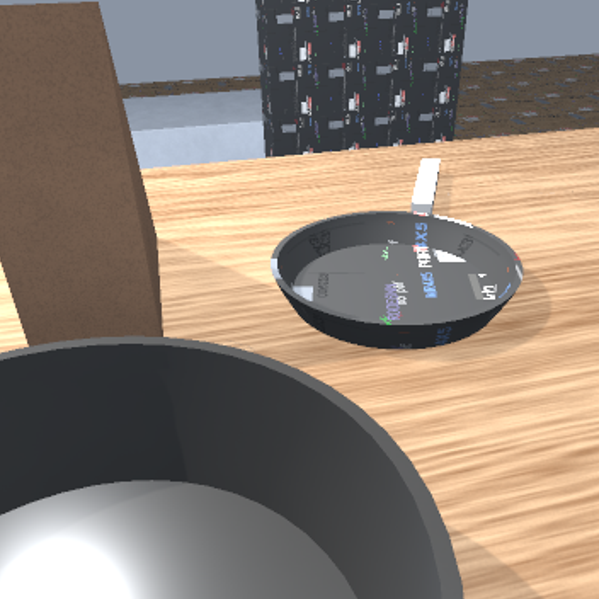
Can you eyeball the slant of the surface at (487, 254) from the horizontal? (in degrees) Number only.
64
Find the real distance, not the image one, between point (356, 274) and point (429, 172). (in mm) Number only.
111
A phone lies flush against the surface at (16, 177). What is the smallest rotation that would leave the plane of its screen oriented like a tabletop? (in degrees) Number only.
90
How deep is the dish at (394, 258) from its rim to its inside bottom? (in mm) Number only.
12
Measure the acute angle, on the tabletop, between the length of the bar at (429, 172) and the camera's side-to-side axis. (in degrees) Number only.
76
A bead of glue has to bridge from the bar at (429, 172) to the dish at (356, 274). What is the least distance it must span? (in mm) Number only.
22
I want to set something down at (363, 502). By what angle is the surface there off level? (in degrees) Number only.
82
